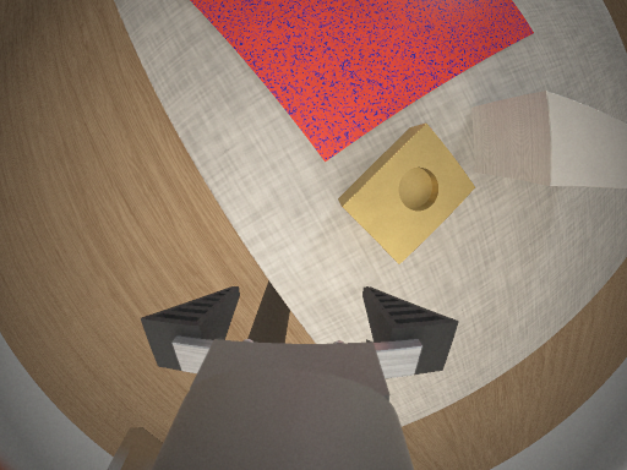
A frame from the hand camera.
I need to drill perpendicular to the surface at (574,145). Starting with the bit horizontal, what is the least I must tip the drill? 90 deg
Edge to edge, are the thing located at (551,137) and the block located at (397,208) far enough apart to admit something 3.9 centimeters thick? no
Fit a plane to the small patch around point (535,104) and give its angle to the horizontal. 90 deg
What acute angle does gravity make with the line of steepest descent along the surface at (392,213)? 90 deg
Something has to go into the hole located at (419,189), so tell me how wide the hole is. 3.5 centimeters
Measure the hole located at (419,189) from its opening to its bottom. 1.3 centimeters
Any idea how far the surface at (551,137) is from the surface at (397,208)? 13.2 centimeters
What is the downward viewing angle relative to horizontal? 73 deg
